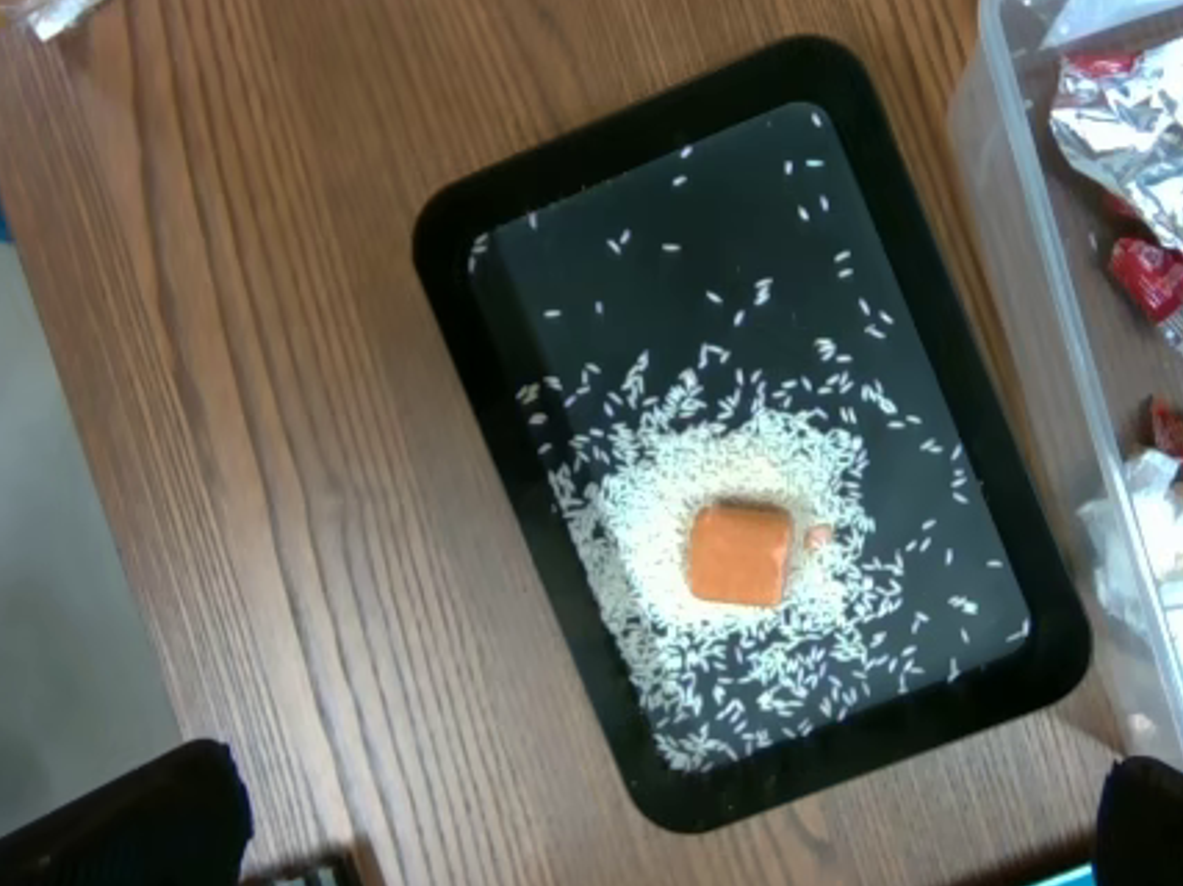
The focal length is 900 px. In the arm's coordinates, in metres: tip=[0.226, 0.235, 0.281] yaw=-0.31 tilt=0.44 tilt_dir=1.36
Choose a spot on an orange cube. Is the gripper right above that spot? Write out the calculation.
Orange cube: pixel (741, 538)
Spot straight below the gripper: (699, 548)
Offset right in the picture ≈ 0.016 m
Offset up in the picture ≈ 0.004 m
Picture right, in the arm's axes = (cos(yaw), sin(yaw)) = (cos(-0.31), sin(-0.31)) = (0.952, -0.305)
Picture up, in the arm's axes = (-sin(yaw), cos(yaw)) = (0.305, 0.952)
Move = offset right × picture right + offset up × picture up = 0.016 × (0.952, -0.305) + 0.004 × (0.305, 0.952) = (0.016, -0.001) m
Target = tip + move = (0.226, 0.235) + (0.016, -0.001) = (0.242, 0.234) m
Distance to move = √(0.016² + (-0.001)²) = 0.016 m
Lined up (within 0.02 m)? 0.016 < 0.02, so yes
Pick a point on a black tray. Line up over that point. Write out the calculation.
Black tray: pixel (810, 73)
Spot straight below the gripper: (699, 548)
Offset right in the picture ≈ 0.043 m
Offset up in the picture ≈ 0.193 m
Picture right, in the arm's axes = (cos(yaw), sin(yaw)) = (cos(-0.31), sin(-0.31)) = (0.952, -0.305)
Picture up, in the arm's axes = (-sin(yaw), cos(yaw)) = (0.305, 0.952)
Move = offset right × picture right + offset up × picture up = 0.043 × (0.952, -0.305) + 0.193 × (0.305, 0.952) = (0.100, 0.171) m
Target = tip + move = (0.226, 0.235) + (0.100, 0.171) = (0.326, 0.406) m
Distance to move = √(0.100² + 0.171²) = 0.198 m
Lined up to begin with (within 0.02 m)? 0.198 ≥ 0.02, so no
